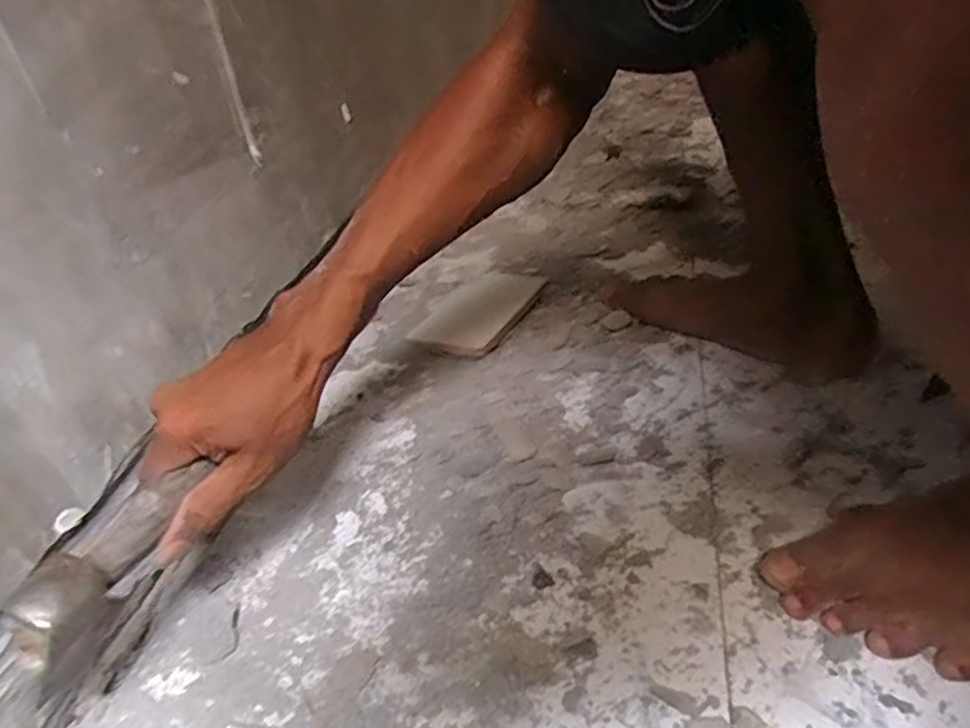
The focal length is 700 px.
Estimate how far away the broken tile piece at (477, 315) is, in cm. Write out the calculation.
Edges: (407, 338), (547, 279)
Real span ≈ 15.6 cm
Apparent span = √((547 − 407)² + (338 − 279)²) = 152 px
Distance = focal length × real span ÷ apparent span = 700 × 15.6 ÷ 152 = 71.8 cm
